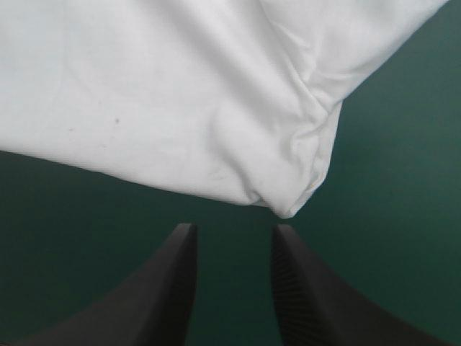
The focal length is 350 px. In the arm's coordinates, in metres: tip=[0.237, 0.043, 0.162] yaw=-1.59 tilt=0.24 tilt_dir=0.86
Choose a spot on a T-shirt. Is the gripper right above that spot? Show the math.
T-shirt: pixel (210, 99)
Going straight down, the gripper lands at: (255, 192)
Gap right in the image ≈ -0.029 m
Gap up in the image ≈ 0.046 m
Image right, in the arm's axes = (cos(yaw), sin(yaw)) = (cos(-1.59), sin(-1.59)) = (-0.019, -1.000)
Image up, in the arm's axes = (-sin(yaw), cos(yaw)) = (1.000, -0.019)
Move = gap right × image right + gap up × image up = -0.029 × (-0.019, -1.000) + 0.046 × (1.000, -0.019) = (0.047, 0.028) m
Goal = tip + move = (0.237, 0.043) + (0.047, 0.028) = (0.284, 0.071) m
Length of the move = √(0.047² + 0.028²) = 0.055 m
Lined up (within 0.02 m)? 0.055 ≥ 0.02, so no
